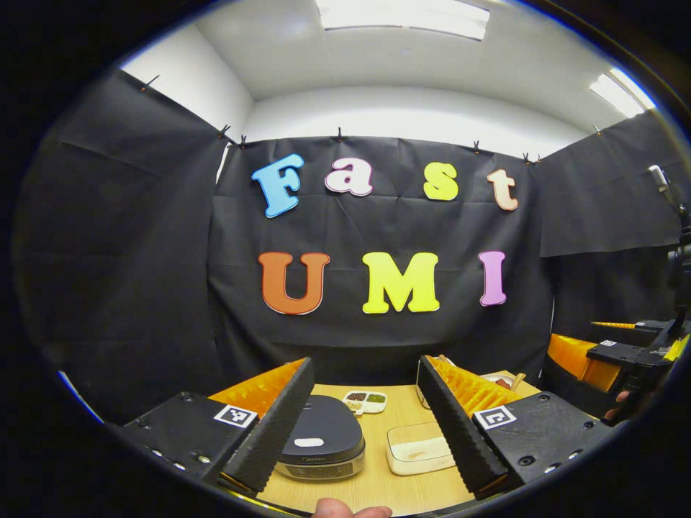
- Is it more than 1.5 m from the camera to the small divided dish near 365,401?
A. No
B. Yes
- A.
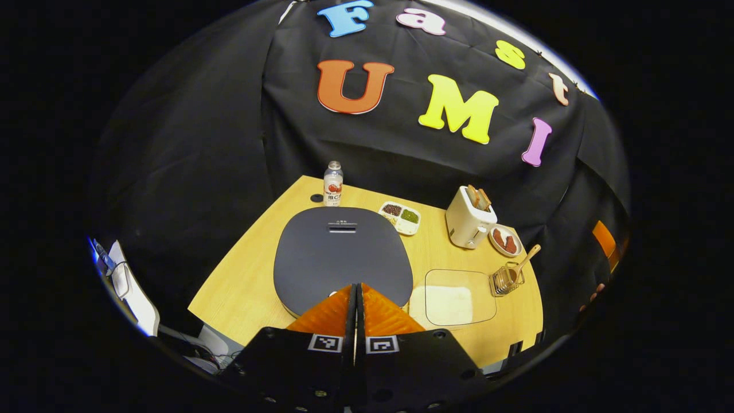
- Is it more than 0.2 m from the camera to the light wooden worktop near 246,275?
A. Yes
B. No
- A.
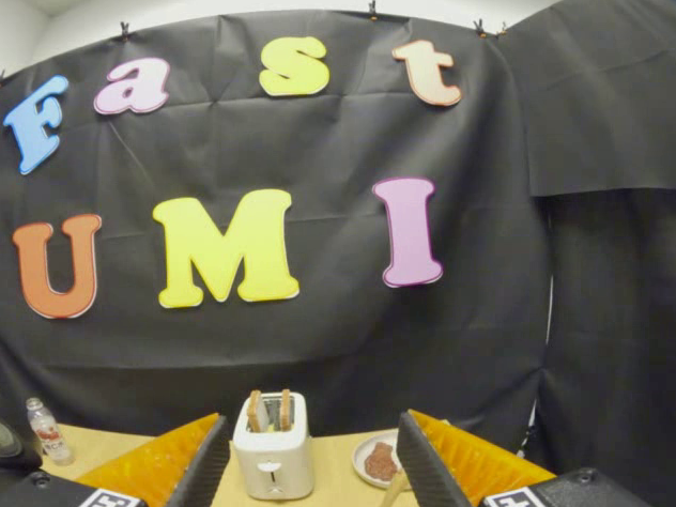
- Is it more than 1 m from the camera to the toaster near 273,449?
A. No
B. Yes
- A.
